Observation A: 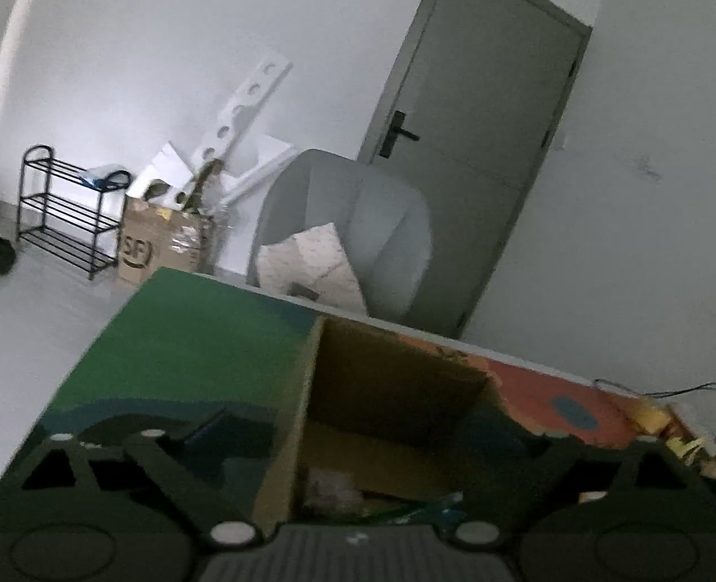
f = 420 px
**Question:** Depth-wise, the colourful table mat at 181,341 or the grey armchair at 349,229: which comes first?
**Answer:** the colourful table mat

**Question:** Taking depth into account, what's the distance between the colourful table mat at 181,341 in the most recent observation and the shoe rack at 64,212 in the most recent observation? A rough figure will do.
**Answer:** 7 ft

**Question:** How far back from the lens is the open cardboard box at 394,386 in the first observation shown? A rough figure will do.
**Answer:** 1 ft

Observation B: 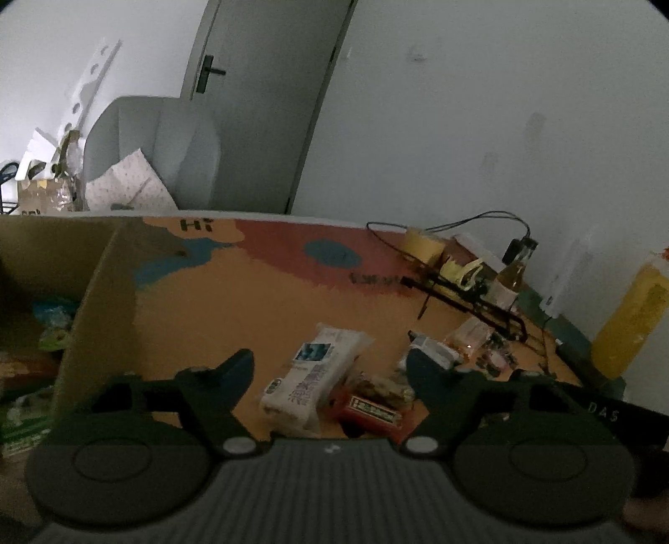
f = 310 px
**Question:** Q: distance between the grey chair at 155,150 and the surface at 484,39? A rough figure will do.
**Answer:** 4 ft

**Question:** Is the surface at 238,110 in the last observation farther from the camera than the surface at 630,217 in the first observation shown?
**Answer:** yes

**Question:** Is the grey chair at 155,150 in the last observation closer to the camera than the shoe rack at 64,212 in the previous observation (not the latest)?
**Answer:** yes

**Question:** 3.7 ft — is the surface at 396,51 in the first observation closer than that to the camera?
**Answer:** no

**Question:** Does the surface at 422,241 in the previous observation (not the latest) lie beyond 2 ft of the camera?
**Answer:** yes

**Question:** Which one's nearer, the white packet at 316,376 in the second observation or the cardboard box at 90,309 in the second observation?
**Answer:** the cardboard box

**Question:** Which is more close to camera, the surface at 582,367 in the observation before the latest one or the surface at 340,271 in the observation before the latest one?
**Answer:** the surface at 340,271 in the observation before the latest one

